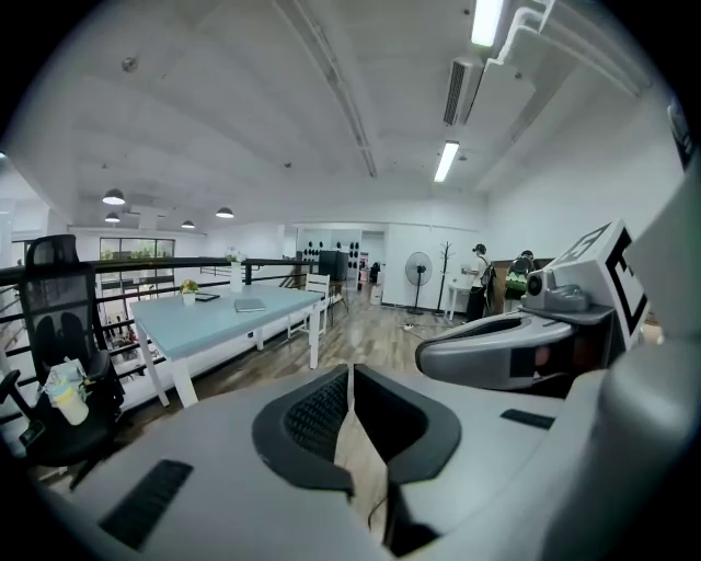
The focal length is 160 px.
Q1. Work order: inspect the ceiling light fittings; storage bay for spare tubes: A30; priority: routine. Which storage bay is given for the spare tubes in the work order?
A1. Bay A30.

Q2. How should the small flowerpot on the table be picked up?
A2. Grip it gently by the pot rather than by the flowers, and keep it upright.

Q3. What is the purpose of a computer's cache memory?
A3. It stores frequently used data close to the processor so that it can be accessed more quickly.

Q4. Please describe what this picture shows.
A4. A wide-angle view shows a bright, white-walled indoor space with a light blue table, a black mesh office chair, a standing fan and grey robotic equipment in the foreground.

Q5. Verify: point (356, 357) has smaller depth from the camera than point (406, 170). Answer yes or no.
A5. yes

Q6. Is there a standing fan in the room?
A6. Yes, there is.

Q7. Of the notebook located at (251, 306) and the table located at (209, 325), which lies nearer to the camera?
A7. table

